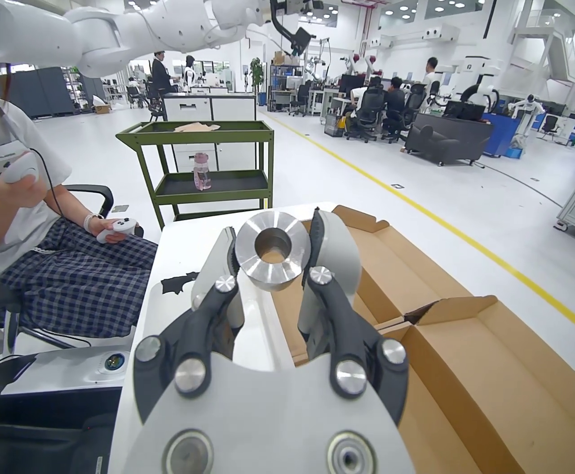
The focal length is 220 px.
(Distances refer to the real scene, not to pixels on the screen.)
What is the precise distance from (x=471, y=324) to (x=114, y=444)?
24.04 inches

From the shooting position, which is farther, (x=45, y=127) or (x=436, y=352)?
(x=45, y=127)

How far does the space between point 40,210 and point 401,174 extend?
10.228 ft

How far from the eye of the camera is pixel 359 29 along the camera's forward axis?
212.47 inches

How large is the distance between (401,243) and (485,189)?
281.6 centimetres

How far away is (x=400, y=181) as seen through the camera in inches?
98.51

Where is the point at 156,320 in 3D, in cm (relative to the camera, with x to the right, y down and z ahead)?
(-20.7, 15.6, 35.7)

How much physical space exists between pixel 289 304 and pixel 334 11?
25.128ft

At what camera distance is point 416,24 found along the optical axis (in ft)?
15.138

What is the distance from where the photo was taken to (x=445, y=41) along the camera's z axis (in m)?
4.127

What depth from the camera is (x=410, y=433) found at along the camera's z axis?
26.7 centimetres

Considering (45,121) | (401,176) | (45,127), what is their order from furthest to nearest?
(45,121), (45,127), (401,176)

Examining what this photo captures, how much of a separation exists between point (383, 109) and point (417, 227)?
3.278 m

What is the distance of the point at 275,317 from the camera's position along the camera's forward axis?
1.044 feet

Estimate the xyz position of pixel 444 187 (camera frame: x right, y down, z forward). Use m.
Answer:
(1.922, -0.476, 2.396)

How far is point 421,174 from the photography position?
106.14 inches

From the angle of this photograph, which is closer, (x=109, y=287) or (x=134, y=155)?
(x=109, y=287)

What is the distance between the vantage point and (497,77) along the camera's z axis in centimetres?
213.0

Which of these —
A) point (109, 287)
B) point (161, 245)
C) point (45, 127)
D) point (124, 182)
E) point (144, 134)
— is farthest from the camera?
point (45, 127)

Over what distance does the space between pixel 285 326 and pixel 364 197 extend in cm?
201.9

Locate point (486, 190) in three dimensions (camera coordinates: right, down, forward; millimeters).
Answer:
(2443, -439, 2353)

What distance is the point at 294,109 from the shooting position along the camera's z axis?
227.36 inches

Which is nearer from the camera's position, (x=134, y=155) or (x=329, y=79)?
(x=134, y=155)
